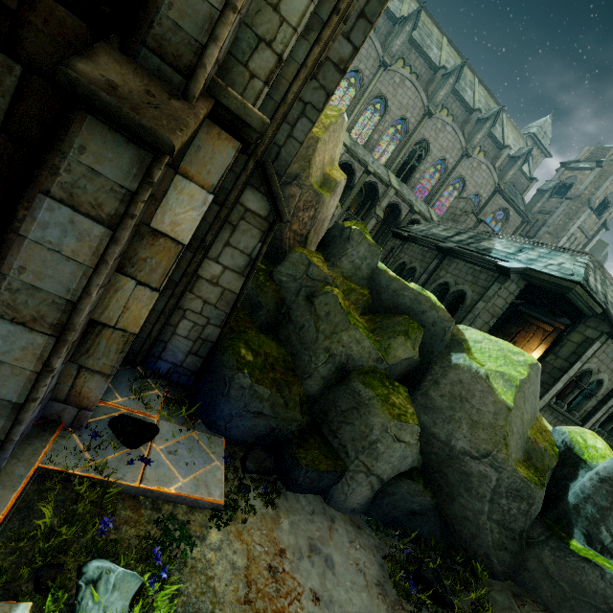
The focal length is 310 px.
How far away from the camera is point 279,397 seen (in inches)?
221

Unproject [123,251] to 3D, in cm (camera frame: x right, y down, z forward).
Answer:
(-190, -57, 317)

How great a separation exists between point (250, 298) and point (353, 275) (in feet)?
8.18

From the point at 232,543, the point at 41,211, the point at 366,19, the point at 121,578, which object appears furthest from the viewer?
the point at 366,19

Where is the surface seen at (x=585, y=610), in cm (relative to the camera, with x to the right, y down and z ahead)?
(405, 441, 444)

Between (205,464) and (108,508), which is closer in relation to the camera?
(108,508)

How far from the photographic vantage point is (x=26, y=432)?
3.43 m

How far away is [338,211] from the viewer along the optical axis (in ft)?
37.8

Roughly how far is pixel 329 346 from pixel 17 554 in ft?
15.3

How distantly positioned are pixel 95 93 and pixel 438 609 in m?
7.40

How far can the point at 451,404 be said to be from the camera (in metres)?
6.12

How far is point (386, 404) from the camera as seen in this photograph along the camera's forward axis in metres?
5.39

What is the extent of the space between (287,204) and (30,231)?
20.3 ft

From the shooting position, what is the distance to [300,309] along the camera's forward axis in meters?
6.88

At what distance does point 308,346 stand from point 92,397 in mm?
3616

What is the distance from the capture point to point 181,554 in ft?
11.7

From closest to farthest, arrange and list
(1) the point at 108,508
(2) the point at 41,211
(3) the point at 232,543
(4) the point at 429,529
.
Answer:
1. (2) the point at 41,211
2. (1) the point at 108,508
3. (3) the point at 232,543
4. (4) the point at 429,529

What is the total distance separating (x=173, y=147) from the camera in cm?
236

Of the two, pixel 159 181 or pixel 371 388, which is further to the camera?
pixel 371 388

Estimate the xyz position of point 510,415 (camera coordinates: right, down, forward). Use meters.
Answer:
(3.85, 2.05, 5.78)

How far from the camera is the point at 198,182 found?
3178mm

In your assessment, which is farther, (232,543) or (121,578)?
(232,543)

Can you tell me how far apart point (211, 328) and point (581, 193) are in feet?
153
